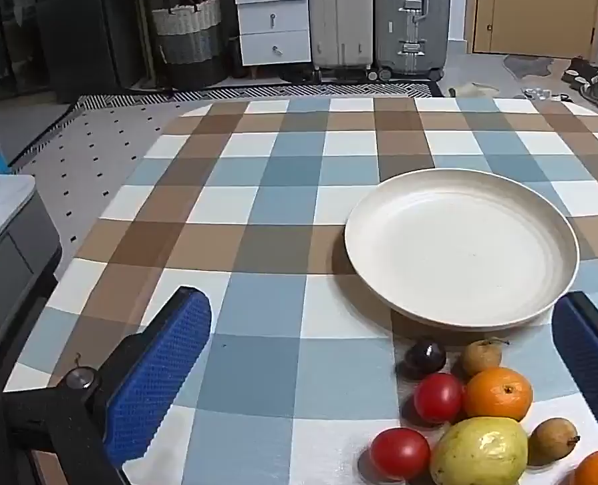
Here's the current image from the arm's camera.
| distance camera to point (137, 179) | 60cm. |
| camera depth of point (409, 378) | 32cm. |
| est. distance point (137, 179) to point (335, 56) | 182cm. |
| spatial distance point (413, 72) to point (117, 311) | 211cm. |
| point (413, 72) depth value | 207cm. |
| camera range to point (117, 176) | 171cm. |
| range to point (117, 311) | 41cm. |
